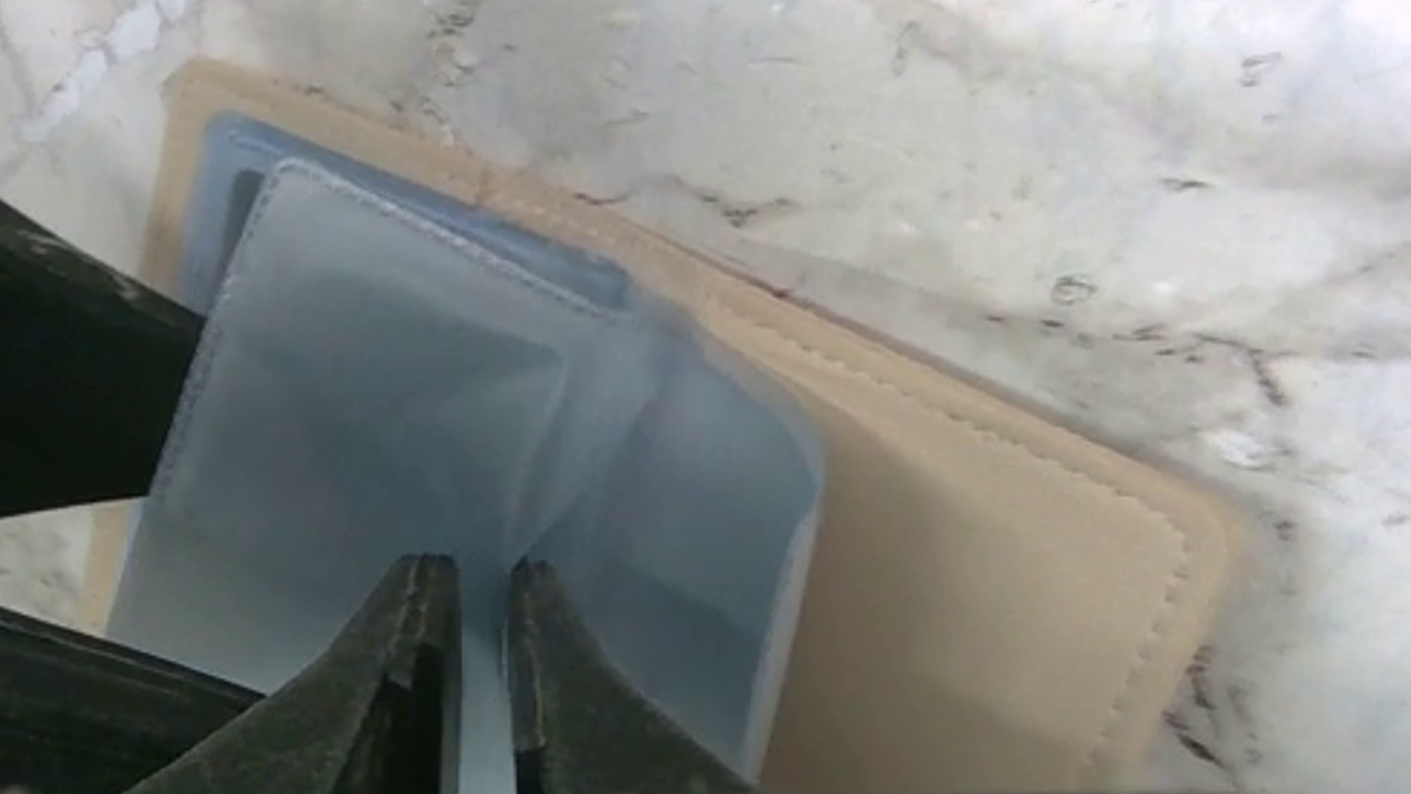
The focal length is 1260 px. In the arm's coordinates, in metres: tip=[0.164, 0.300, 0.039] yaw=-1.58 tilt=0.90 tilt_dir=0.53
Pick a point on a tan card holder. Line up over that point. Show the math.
Tan card holder: at (1025, 564)
Going straight down, the gripper lands at: (497, 582)
Gap right in the picture ≈ 0.056 m
Gap up in the picture ≈ 0.005 m
Picture right, in the arm's axes = (cos(yaw), sin(yaw)) = (cos(-1.58), sin(-1.58)) = (-0.009, -1.000)
Picture up, in the arm's axes = (-sin(yaw), cos(yaw)) = (1.000, -0.009)
Move = gap right · picture right + gap up · picture up = 0.056 · (-0.009, -1.000) + 0.005 · (1.000, -0.009) = (0.004, -0.056) m
Goal = tip + move = (0.164, 0.300) + (0.004, -0.056) = (0.168, 0.244) m
Distance to move = √(0.004² + (-0.056)²) = 0.056 m
Lined up to begin with (within 0.02 m)? 0.056 ≥ 0.02, so no
